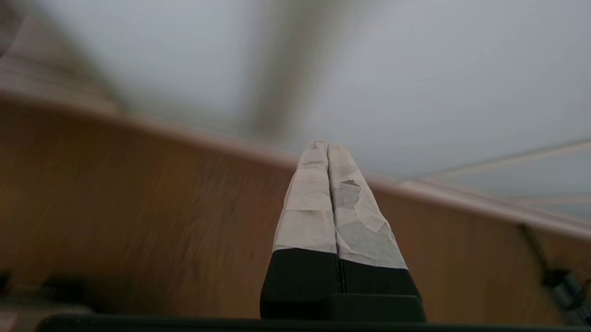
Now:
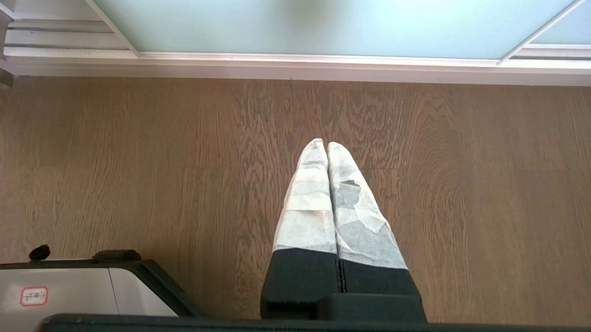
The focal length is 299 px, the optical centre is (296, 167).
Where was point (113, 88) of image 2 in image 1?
[89, 128]
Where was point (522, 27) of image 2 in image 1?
[408, 170]
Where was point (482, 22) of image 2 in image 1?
[383, 163]
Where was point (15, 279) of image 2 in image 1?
out of view
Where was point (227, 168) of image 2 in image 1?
[176, 218]
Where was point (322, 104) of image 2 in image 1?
[264, 180]
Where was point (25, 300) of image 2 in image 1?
out of view
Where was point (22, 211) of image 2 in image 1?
out of view
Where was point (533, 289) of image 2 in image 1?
out of view
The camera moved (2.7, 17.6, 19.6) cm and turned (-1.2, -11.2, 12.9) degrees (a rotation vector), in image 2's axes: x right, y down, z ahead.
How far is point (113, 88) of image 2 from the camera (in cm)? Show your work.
Same point in image 1: (89, 128)
Lens distortion: small
Without the rotation = (89, 128) rotated by (1.2, 11.2, -12.9) degrees = (162, 162)
Shift in y = 162 - 88 = 74 px
Pixels from centre = 162 - 167 = -5 px
Depth = (focal length * move down - pixels from centre * move ahead) / shift = (299 * 17.6 - (-5) * 19.6) / 74 = (5262.4 - (-98)) / 74 = 5360.4 / 74 = 72.4 cm
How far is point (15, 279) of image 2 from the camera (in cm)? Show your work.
Same point in image 1: out of view, so can't triangulate
Depth by eye ≈ 39.0 cm
